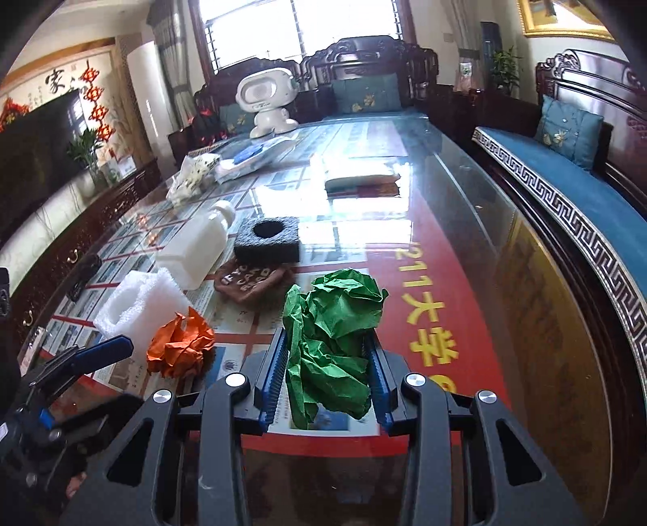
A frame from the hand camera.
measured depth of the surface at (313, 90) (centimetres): 129.6
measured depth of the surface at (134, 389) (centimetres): 16.9
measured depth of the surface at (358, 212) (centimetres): 32.2
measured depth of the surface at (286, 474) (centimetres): 11.7
